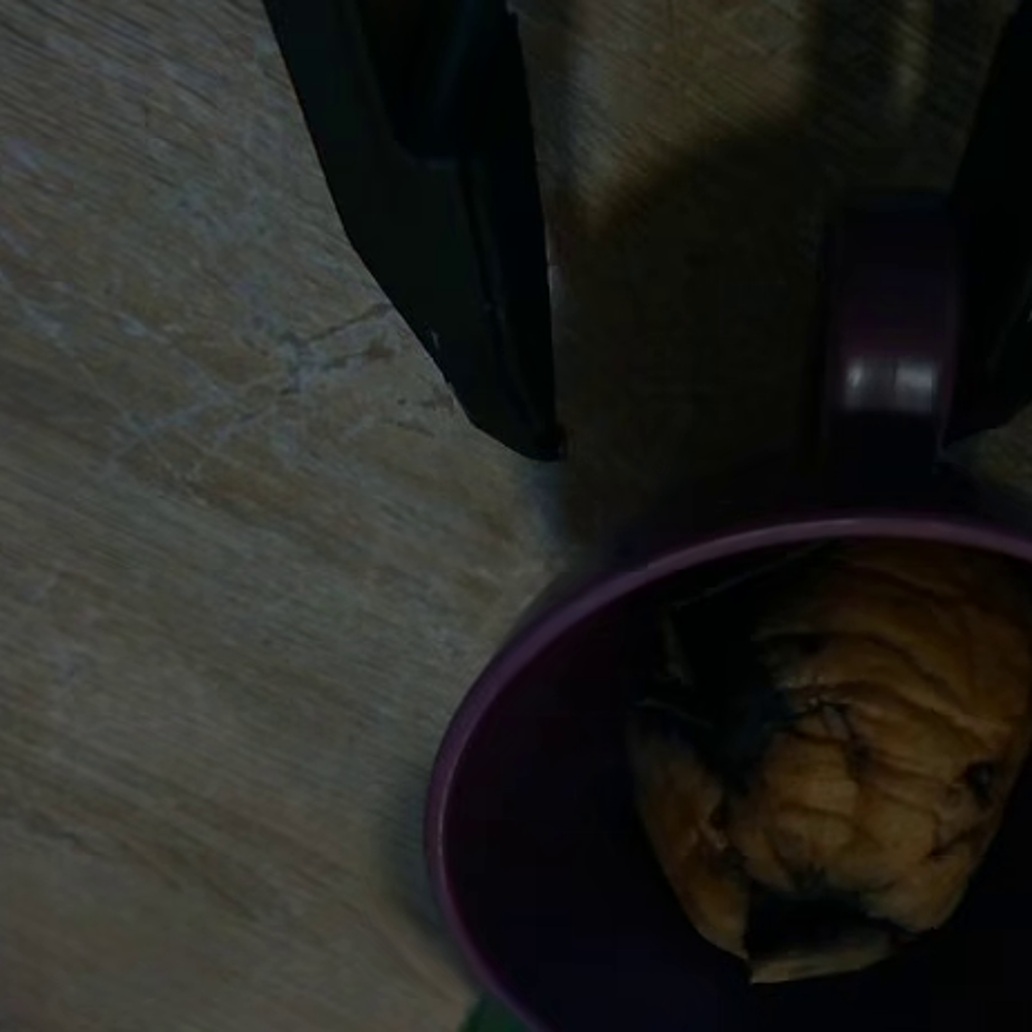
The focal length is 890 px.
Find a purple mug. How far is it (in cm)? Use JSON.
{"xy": [570, 943], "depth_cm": 13.6}
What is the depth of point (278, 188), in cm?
15.2
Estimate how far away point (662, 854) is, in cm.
13.0
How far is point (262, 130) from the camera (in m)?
0.147
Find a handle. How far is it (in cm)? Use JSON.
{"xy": [894, 278], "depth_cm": 8.2}
